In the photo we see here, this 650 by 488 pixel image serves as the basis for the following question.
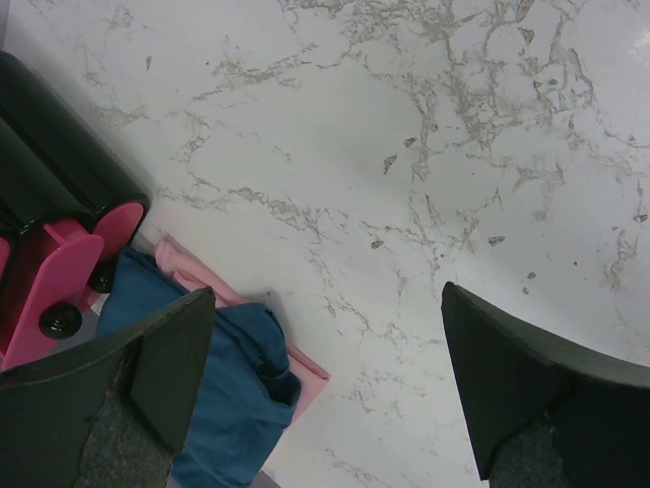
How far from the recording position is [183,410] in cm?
11.8

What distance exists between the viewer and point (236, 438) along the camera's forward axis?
14.69 inches

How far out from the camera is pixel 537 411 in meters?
0.08

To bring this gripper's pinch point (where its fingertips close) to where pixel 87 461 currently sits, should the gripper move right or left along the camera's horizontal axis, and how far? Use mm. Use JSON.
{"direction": "left", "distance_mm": 44}

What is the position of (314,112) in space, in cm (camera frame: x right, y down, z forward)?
(-1.2, -9.9, 29.7)

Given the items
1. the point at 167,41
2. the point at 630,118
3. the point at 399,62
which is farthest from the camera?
the point at 167,41

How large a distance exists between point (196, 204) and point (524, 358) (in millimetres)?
327

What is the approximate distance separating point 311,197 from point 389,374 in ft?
0.53

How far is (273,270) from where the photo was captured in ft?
1.15

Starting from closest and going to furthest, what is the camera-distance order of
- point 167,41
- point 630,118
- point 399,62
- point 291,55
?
1. point 630,118
2. point 399,62
3. point 291,55
4. point 167,41

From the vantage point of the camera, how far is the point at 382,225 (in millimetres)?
301

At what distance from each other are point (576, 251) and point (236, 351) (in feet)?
0.90

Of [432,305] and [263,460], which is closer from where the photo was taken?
[432,305]

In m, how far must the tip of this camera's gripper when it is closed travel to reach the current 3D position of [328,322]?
0.20

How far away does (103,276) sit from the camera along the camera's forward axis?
0.37 meters

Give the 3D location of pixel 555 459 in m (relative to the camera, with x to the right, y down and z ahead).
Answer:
(0.043, 0.041, 0.075)

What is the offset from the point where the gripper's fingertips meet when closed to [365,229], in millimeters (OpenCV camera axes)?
(28, -31, 158)

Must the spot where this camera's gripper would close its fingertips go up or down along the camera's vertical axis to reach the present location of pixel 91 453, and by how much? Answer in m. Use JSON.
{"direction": "down", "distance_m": 0.021}

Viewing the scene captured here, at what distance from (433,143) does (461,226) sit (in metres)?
0.06

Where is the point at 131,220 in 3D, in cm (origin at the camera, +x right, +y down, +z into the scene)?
(-18.7, -2.4, 37.2)

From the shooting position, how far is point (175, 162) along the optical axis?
0.36 metres

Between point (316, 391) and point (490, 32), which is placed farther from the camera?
point (316, 391)

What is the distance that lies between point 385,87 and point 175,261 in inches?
9.57

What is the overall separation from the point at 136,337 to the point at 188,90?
0.29 metres

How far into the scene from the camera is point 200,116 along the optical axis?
13.19 inches

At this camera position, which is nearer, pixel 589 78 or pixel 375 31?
pixel 589 78

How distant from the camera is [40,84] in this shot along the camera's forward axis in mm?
373
